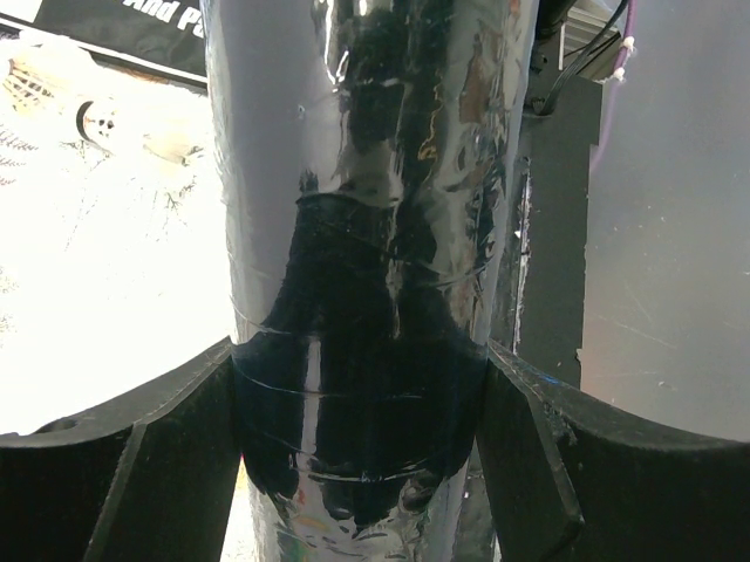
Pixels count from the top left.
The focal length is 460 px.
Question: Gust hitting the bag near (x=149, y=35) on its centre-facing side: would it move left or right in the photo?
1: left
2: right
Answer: 1: left

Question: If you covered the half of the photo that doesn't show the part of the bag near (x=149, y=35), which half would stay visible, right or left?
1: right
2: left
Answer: 2: left

